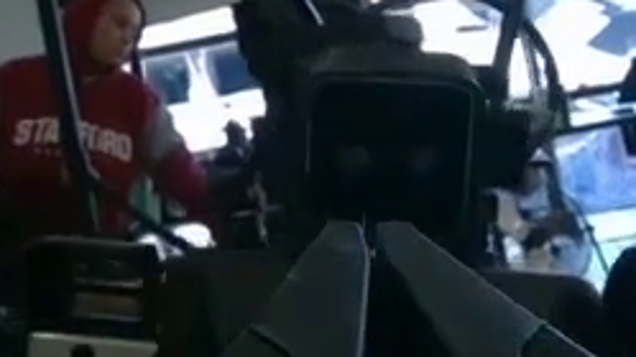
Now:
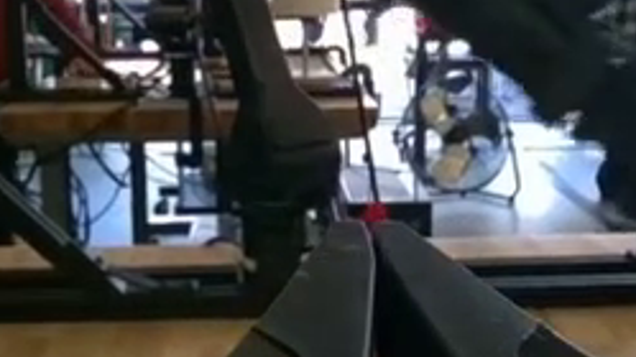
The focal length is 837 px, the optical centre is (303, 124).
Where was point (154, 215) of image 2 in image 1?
out of view
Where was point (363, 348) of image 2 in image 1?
on the gripper
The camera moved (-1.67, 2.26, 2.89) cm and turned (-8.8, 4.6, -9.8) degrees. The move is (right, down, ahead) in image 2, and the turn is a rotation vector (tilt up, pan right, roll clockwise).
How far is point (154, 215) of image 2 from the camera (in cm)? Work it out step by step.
Same point in image 1: out of view, so can't triangulate
Depth: about 288.5 cm
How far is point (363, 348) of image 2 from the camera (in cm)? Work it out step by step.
Same point in image 1: it moves with the camera, so can't triangulate
Depth: about 7.2 cm
